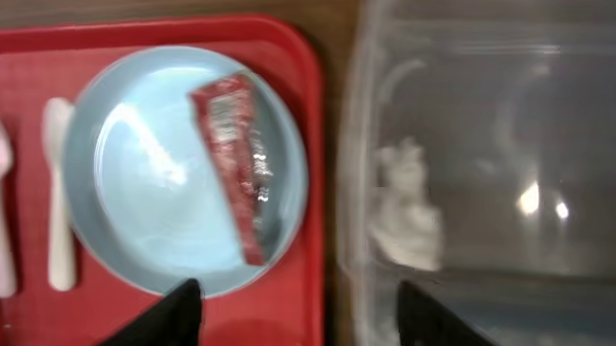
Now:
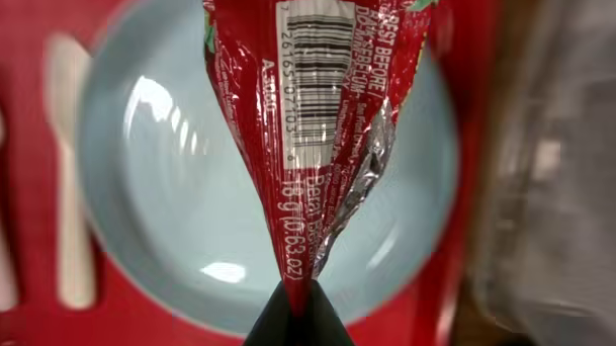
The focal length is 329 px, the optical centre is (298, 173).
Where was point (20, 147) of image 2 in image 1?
[24, 174]
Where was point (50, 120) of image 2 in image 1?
[46, 154]
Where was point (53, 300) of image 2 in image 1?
[44, 286]
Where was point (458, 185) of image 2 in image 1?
[319, 184]
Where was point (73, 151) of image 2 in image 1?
[61, 174]
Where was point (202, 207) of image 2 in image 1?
[152, 210]
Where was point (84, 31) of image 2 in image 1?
[70, 94]
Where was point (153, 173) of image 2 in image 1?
[117, 187]
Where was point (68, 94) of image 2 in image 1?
[58, 136]
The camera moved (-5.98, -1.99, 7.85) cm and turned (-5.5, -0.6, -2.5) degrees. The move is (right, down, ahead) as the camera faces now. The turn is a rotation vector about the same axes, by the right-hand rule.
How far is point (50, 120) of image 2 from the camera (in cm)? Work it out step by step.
Match in image 1: (46, 154)
Lens distortion: small
Corrected for the turn = (46, 154) rotated by (5.5, 0.6, 2.5) degrees = (50, 111)
Shift in y = 111 - 120 = -9 px, too small to triangulate
Depth by eye ~ 18.1 cm
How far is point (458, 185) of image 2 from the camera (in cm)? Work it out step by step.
Match in image 1: (319, 184)
Lens distortion: small
Corrected for the turn = (319, 184) rotated by (5.5, 0.6, 2.5) degrees = (323, 153)
Shift in x = 323 - 458 = -135 px
Pixels from centre = 323 - 298 = 25 px
Depth = (focal length * move right - pixels from centre * move ahead) / shift = (329 * (-5.98) - 25 * 7.85) / (-135) = (-1967.42 - 196.25) / (-135) = -2163.67 / (-135) = 16.0 cm
